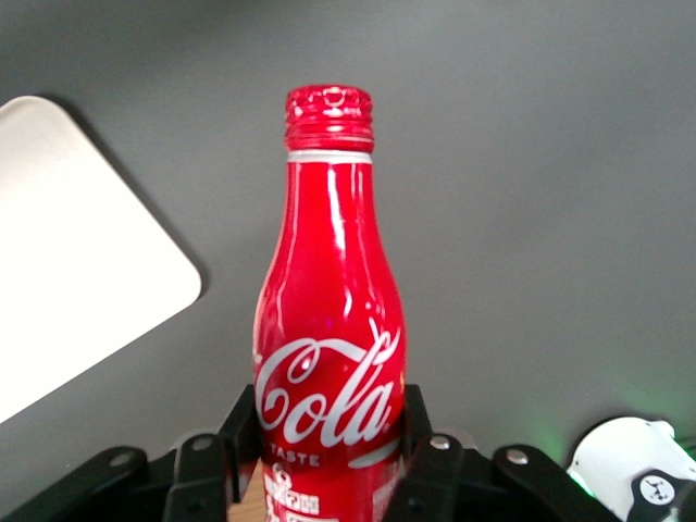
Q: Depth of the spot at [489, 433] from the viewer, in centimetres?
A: 63.2 cm.
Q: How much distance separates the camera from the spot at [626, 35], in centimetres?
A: 45.5 cm.
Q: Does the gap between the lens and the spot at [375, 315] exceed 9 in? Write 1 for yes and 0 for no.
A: 0
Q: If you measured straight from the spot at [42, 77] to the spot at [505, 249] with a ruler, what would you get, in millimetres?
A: 538 mm.
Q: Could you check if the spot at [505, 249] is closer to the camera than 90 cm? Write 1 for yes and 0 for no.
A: 1
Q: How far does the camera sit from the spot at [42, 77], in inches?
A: 16.2 in.
